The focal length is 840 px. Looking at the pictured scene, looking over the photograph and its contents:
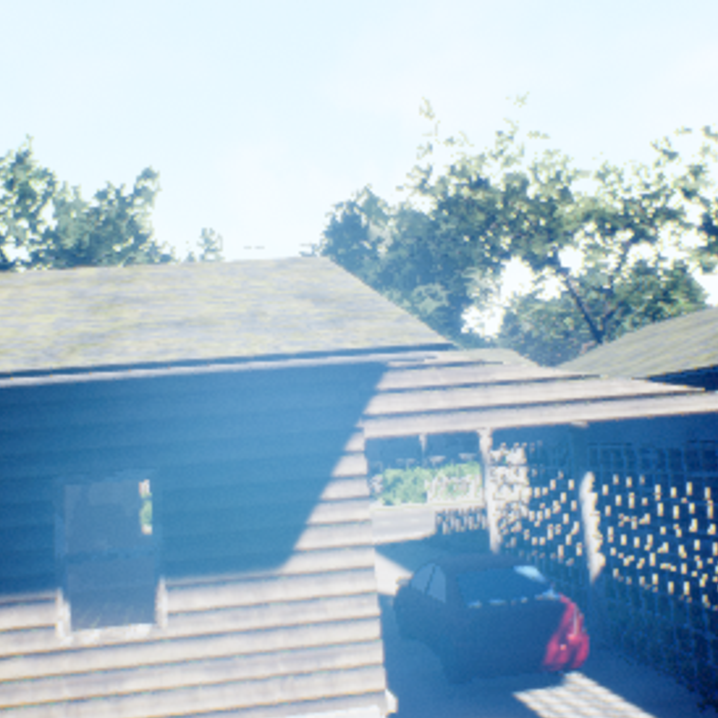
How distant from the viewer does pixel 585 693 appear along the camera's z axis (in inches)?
470

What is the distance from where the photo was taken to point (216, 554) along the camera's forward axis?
8.31 metres

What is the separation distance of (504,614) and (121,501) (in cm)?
907

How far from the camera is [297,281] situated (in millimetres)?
11457

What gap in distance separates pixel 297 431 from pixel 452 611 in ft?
17.7

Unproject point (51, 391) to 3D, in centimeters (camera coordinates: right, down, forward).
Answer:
(-308, 33, 817)

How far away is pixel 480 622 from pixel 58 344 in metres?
7.29

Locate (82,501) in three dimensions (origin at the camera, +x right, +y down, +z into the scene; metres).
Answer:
(-5.91, 3.03, 17.57)

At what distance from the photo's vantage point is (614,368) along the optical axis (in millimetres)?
20862

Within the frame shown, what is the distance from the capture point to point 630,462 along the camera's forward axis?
20.7 metres

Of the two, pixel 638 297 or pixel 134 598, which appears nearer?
pixel 134 598

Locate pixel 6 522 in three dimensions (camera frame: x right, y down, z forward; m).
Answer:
(-3.42, 1.59, 7.97)

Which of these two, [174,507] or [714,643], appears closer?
[174,507]

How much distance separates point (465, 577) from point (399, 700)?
207 centimetres

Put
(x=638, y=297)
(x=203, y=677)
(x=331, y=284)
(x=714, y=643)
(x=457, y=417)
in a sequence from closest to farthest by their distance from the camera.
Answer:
(x=203, y=677)
(x=457, y=417)
(x=331, y=284)
(x=714, y=643)
(x=638, y=297)

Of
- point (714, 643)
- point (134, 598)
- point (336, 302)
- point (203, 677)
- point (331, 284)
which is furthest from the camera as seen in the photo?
point (134, 598)

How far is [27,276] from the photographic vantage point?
1270 cm

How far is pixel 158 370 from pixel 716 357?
1167 cm

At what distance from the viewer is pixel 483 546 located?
26.5 m

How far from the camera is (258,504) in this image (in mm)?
8438

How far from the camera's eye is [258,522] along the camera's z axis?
8414 mm

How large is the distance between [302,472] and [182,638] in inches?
77.4

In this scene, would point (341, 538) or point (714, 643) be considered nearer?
point (341, 538)
